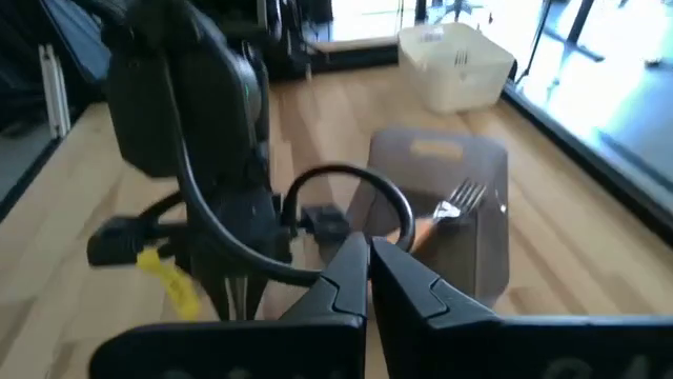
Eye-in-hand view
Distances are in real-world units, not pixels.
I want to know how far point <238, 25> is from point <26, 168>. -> 48.7 cm
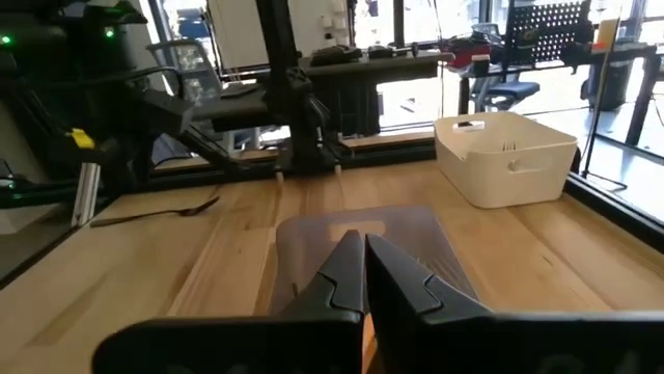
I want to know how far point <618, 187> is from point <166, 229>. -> 266.7 cm
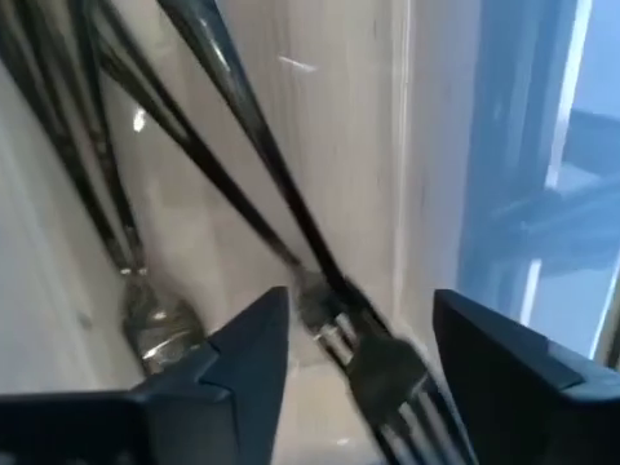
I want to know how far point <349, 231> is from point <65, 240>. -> 9.3 cm
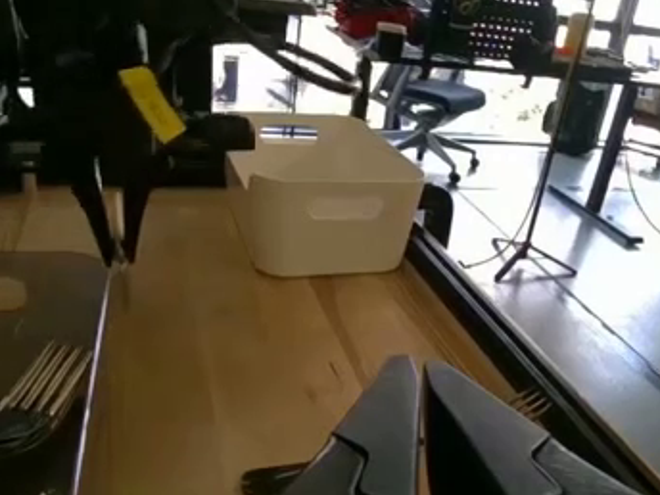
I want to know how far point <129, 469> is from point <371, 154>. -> 37.1 cm
